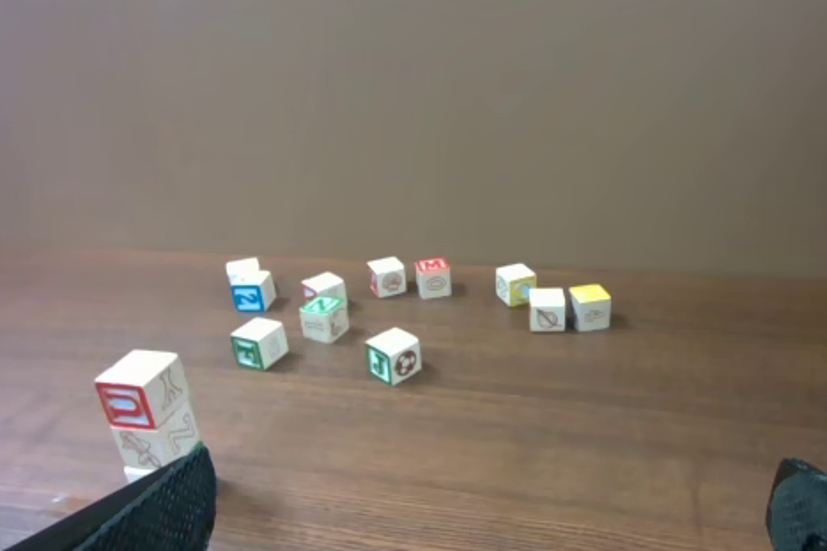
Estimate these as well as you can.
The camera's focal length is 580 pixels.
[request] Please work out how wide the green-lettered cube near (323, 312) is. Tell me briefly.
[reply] I'd say 1.5 in.
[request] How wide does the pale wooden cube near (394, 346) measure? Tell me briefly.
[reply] The pale wooden cube near (394, 346): about 1.6 in.
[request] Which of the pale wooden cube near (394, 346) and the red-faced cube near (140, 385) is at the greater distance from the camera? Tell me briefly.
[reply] The pale wooden cube is farther.
